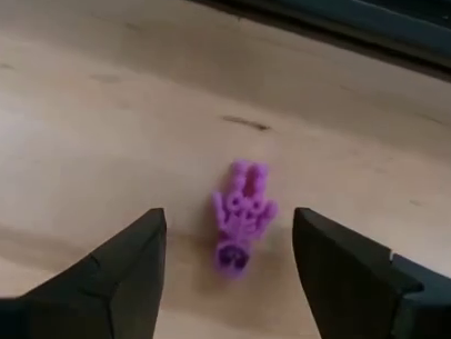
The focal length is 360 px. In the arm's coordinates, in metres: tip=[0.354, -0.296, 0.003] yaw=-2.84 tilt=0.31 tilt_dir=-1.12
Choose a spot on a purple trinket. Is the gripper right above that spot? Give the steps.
Purple trinket: at (238, 218)
Spot straight below the gripper: (234, 218)
Error right in the image: about 0.001 m
Error up in the image: about 0.001 m
Image right, in the arm's axes = (cos(yaw), sin(yaw)) = (cos(-2.84), sin(-2.84)) = (-0.955, -0.297)
Image up, in the arm's axes = (-sin(yaw), cos(yaw)) = (0.297, -0.955)
Move = error right * image right + error up * image up = 0.001 * (-0.955, -0.297) + 0.001 * (0.297, -0.955) = (-0.001, -0.001) m
New position = tip + move = (0.354, -0.296) + (-0.001, -0.001) = (0.353, -0.297) m
Distance to move = sqrt((-0.001)^2 + (-0.001)^2) = 0.001 m
Lined up (within 0.02 m)? 0.001 < 0.02, so yes
